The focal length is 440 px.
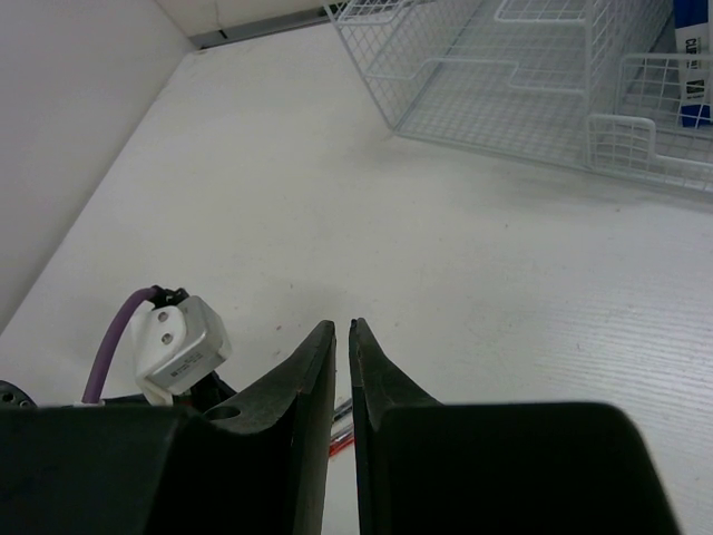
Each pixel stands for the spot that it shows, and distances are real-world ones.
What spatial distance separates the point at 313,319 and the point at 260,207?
0.19m

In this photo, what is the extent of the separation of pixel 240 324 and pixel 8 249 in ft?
1.65

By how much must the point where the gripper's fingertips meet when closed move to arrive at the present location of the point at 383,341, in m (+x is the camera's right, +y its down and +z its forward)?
(0.027, 0.043, 0.238)

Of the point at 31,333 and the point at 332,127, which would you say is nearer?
the point at 332,127

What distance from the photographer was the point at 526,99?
448 mm

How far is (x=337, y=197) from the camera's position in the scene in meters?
0.50

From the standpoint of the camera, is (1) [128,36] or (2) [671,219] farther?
(1) [128,36]

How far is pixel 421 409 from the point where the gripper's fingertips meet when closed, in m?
0.12

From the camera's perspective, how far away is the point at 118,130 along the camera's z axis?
81.6 centimetres

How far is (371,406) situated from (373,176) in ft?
1.42

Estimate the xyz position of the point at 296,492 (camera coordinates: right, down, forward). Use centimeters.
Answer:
(-1.0, 3.4, 6.8)

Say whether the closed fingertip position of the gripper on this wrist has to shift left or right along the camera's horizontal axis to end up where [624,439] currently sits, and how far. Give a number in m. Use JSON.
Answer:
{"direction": "right", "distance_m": 0.025}

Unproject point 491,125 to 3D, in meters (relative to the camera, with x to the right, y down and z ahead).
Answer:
(0.137, -0.150, 0.452)

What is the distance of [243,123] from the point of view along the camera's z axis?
67.0cm

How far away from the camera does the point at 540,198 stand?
15.21 inches

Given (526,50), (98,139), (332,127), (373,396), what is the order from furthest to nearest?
(98,139) > (332,127) > (526,50) > (373,396)

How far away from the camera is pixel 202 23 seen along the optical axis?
856 millimetres

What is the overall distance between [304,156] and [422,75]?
0.581 feet

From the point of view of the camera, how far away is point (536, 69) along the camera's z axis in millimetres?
461

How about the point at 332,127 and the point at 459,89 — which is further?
the point at 332,127

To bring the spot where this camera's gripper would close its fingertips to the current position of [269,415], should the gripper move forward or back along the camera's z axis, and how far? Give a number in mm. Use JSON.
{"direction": "back", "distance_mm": 77}

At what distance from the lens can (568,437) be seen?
1.28 inches

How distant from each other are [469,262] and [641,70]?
234 mm

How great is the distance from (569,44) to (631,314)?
0.31 m

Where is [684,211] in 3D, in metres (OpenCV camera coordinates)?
(0.246, -0.045, 0.329)

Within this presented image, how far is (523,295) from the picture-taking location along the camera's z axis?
0.35m

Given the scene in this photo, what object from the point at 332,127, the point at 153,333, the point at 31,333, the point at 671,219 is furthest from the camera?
the point at 31,333
